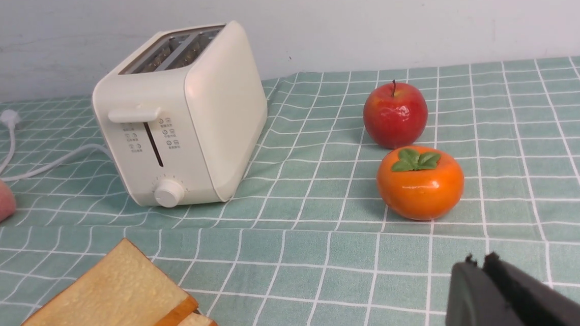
How wide is the persimmon @ 421,177, for grasping purposes (centimeters)? Roughly is fine.
Answer: about 9 cm
Looking at this photo, what's the depth of the persimmon @ 421,177 (centimeters)? Roughly is fine.
Answer: about 44 cm
